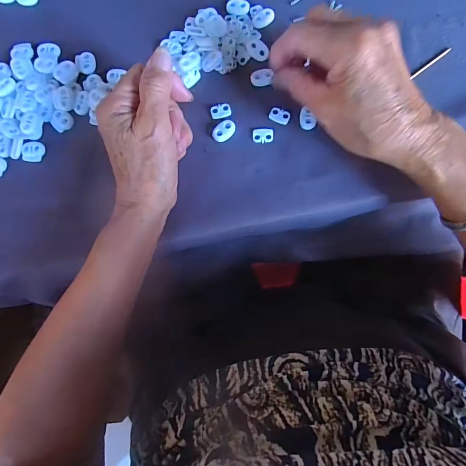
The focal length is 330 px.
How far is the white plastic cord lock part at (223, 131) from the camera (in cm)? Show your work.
Endpoints: (214, 140), (233, 121)
Physical size ~ 2.4 cm
Size in pixels = sqrt((233 - 214)**2 + (140 - 121)**2) = 27 px
Distance from the camera = focal length * physical size / size in pixels = 330 * 2.4 / 27 = 29.3 cm
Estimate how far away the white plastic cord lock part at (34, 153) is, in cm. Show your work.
Endpoints: (21, 151), (45, 151)
Physical size ~ 2.3 cm
Size in pixels = 45 - 21 = 24 px
Distance from the camera = focal length * physical size / size in pixels = 330 * 2.3 / 24 = 31.6 cm
